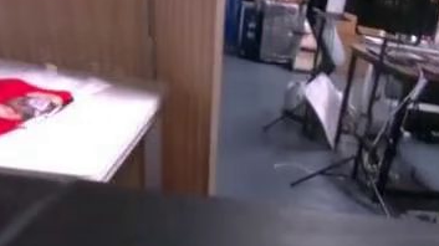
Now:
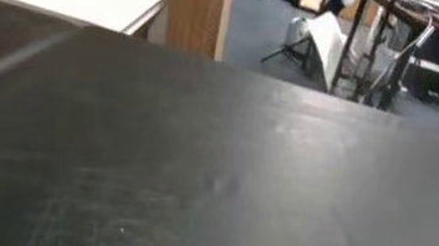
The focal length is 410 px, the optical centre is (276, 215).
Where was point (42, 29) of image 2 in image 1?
[24, 198]
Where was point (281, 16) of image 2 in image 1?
[277, 82]
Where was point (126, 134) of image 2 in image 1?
out of view
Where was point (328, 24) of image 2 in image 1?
[323, 86]
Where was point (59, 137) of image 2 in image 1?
out of view
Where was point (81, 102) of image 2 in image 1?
out of view
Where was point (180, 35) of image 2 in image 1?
[176, 139]
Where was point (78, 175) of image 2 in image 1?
out of view
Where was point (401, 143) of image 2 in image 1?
out of view
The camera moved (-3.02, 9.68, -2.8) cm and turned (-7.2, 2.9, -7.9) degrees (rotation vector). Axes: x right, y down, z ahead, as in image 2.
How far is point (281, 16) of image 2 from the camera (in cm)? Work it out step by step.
Same point in image 1: (277, 82)
Lens distortion: small
Corrected for the turn = (277, 82) rotated by (7.2, -2.9, 7.9) degrees = (279, 22)
Parallax in y = 22 - 16 = 6 px, too small to triangulate
Estimated depth ≈ 478.9 cm
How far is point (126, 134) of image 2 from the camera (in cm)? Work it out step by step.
Same point in image 1: out of view, so can't triangulate
Estimated depth ≈ 34.1 cm
